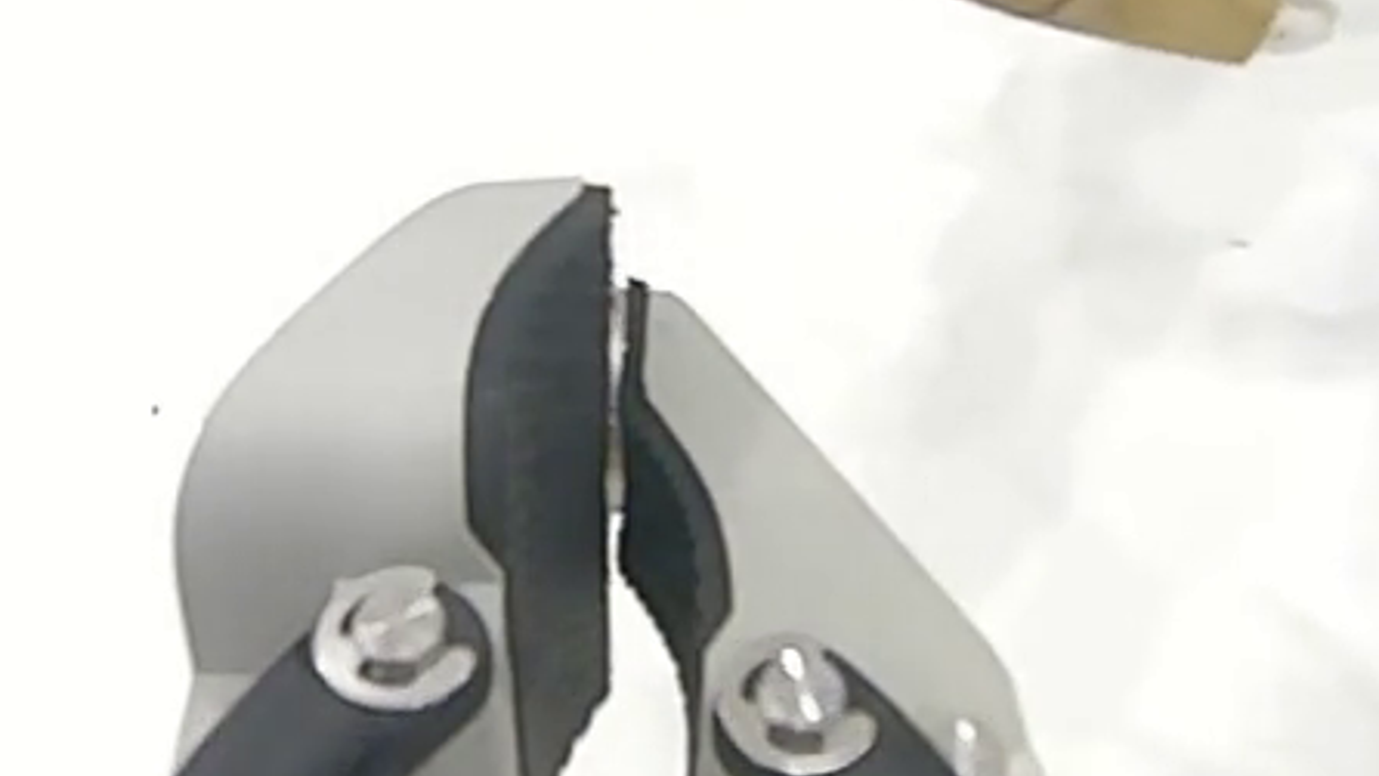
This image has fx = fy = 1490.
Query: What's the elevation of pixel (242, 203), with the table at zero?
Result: 0 centimeters
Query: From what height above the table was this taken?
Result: 27 centimeters
